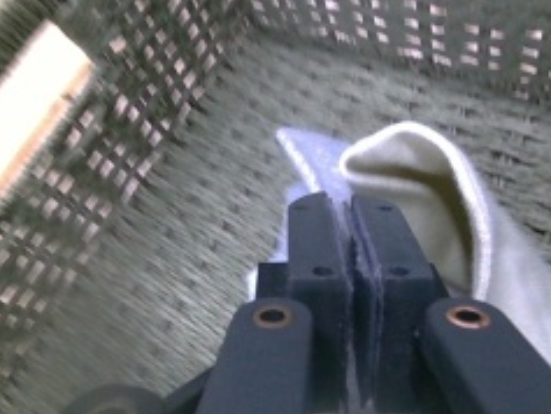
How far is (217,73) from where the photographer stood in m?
0.28

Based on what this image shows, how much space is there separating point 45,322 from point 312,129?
16.1 centimetres

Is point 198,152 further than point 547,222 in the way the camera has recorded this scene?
Yes

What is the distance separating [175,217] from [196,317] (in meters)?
0.05

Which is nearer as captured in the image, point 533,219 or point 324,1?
point 533,219

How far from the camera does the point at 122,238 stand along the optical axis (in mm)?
258

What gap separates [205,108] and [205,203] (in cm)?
5.7

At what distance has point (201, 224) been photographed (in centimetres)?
24.6

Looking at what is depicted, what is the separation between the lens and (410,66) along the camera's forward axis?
243 millimetres

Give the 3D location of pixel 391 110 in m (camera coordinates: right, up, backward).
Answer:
(0.055, 0.046, -0.237)

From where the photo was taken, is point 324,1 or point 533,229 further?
point 324,1

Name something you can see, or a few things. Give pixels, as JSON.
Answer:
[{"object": "cream sock", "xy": [454, 217]}, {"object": "grey sock", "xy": [305, 154]}]

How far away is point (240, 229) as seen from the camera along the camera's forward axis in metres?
0.24

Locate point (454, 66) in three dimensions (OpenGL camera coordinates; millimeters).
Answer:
(83, 65, -229)

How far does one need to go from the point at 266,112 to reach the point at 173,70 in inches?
2.00

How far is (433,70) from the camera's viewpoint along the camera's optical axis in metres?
0.24

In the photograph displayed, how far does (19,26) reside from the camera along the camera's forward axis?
184 millimetres

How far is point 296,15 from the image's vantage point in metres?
0.26
